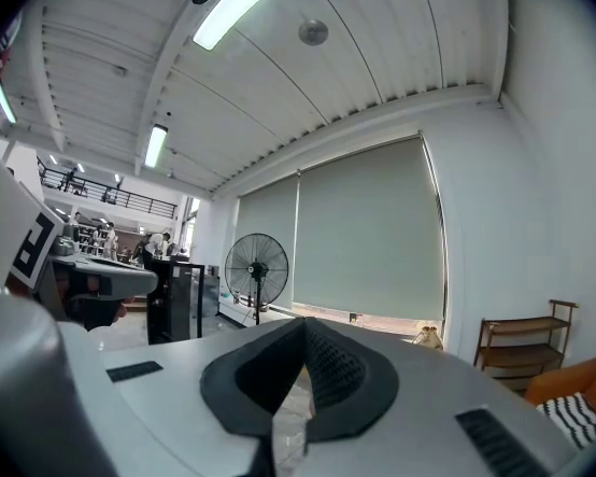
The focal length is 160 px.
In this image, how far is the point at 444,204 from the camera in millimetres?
1087

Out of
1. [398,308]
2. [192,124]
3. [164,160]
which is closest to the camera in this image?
[398,308]

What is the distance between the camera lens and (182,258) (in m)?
3.720

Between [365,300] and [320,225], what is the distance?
103.1cm

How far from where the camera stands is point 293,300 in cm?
210.0

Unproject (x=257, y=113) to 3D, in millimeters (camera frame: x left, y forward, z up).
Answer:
(517, 1722, 1556)

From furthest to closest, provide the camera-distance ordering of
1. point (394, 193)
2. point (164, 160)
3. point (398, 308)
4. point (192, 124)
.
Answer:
point (164, 160)
point (192, 124)
point (394, 193)
point (398, 308)

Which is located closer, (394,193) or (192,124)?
(394,193)

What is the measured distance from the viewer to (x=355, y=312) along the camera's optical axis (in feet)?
5.132

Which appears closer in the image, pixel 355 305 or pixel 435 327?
pixel 435 327

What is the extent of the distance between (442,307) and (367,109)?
2242 millimetres

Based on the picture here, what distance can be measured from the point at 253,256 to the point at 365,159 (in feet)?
5.716

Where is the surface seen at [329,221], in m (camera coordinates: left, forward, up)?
(-0.387, 1.955, 0.211)

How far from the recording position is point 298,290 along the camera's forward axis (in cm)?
206.7

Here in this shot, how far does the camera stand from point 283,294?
2226 mm

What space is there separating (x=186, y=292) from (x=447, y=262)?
2590mm

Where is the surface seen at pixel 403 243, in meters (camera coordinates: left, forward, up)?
(-1.016, 1.392, -0.052)

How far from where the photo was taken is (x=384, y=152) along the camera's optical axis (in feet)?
5.377

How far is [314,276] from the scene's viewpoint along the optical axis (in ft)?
6.412

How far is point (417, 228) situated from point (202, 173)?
3877 mm

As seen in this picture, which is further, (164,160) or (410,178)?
(164,160)

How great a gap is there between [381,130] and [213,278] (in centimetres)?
358.0

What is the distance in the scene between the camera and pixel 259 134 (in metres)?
2.092
